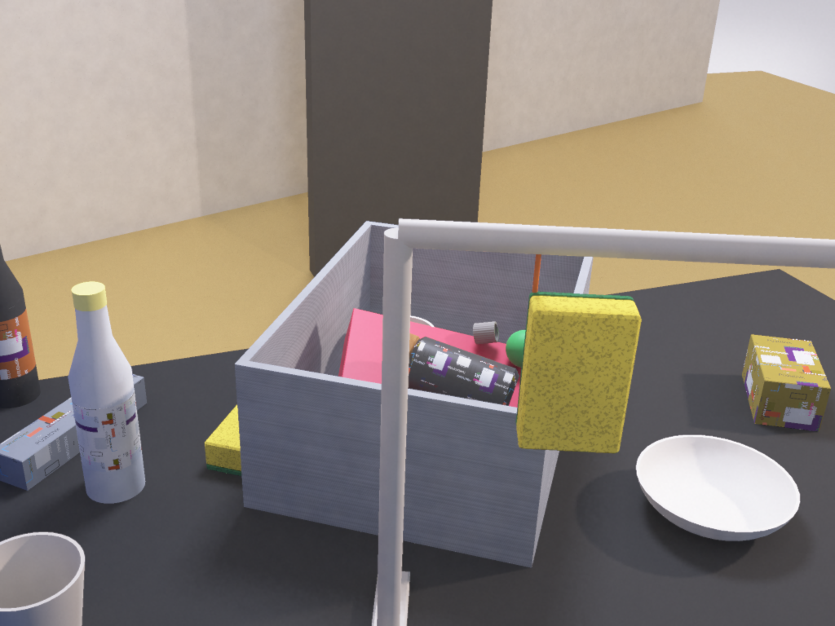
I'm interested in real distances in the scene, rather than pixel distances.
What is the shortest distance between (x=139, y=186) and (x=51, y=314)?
76.1 centimetres

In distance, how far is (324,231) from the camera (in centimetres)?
314.6

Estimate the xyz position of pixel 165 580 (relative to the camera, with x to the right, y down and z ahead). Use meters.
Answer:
(-0.233, 0.248, 0.851)

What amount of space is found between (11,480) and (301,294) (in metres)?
0.360

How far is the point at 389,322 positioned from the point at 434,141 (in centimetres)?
258.0

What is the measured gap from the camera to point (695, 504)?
0.971m

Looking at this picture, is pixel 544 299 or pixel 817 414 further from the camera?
pixel 817 414

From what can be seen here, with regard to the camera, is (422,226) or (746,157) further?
(746,157)

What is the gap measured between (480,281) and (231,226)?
2.582 metres

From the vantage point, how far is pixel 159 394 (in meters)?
1.137

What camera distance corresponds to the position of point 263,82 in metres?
3.678

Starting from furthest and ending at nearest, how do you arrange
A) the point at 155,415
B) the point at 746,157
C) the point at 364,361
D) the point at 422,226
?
the point at 746,157 → the point at 155,415 → the point at 364,361 → the point at 422,226

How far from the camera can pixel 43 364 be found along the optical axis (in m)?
2.633

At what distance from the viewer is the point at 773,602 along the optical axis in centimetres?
85.2

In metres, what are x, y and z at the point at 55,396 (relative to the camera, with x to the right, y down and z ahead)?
(-0.442, 0.102, 1.124)

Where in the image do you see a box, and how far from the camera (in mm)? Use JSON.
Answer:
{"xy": [785, 383], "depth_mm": 1091}

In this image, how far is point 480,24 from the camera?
3.028 meters

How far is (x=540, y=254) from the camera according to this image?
62.1 centimetres

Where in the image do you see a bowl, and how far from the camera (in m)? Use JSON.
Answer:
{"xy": [717, 487], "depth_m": 0.999}
